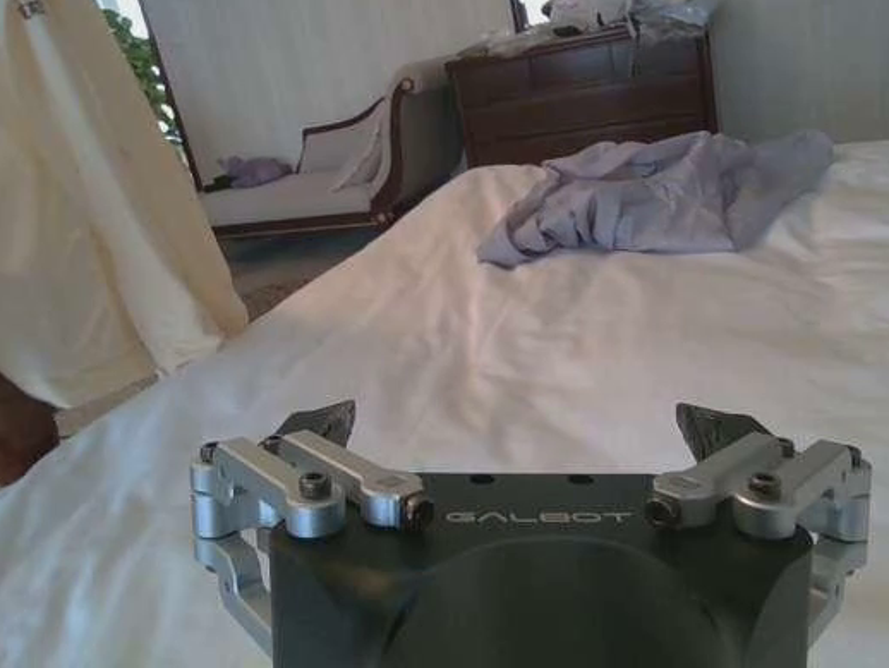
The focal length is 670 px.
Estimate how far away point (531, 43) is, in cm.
296.0
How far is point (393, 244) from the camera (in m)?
1.24
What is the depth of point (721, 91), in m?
3.18
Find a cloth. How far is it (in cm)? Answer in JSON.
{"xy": [699, 191], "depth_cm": 100.2}
